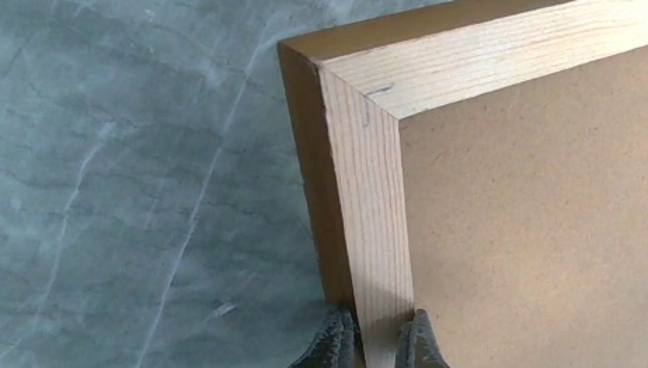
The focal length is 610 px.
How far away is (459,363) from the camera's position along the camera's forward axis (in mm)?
171

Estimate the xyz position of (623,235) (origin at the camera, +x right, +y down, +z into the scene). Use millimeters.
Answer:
(96, 16, 182)

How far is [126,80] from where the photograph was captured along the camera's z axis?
11.9 cm

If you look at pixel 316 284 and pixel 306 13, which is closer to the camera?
pixel 306 13

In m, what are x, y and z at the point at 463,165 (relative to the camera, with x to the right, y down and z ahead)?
(0.034, -0.005, 0.144)

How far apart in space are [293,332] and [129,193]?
0.182 ft

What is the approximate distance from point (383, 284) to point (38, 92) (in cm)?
7.6

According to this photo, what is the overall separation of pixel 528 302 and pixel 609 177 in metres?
0.044

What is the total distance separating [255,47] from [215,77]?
10mm

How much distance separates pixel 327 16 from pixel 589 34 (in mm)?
58

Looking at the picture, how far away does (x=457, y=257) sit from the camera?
15.5 centimetres

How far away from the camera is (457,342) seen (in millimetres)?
167

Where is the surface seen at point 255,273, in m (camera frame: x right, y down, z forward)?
(-0.015, 0.021, 0.145)

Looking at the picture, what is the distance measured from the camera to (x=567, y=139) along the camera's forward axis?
0.509 feet

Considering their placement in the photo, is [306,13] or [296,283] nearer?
[306,13]

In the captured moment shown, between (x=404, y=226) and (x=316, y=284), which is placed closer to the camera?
(x=404, y=226)

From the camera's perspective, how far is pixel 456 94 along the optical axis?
0.405 ft

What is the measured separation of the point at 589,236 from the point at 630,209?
0.69 inches

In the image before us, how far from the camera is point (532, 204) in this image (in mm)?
159

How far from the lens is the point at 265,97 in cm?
13.0

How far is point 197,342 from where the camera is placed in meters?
0.145
